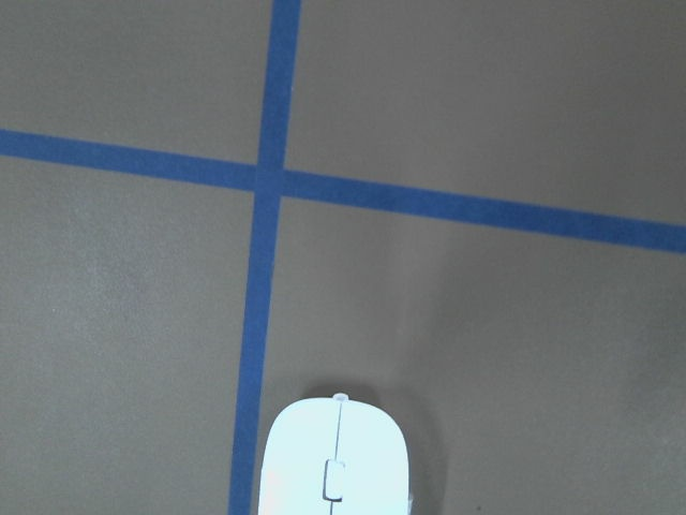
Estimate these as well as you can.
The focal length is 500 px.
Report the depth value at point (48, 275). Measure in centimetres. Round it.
21 centimetres

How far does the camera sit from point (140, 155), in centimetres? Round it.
19 centimetres

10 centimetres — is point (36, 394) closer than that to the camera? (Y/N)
N

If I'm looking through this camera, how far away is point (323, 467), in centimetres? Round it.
19 centimetres

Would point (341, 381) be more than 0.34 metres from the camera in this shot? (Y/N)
N

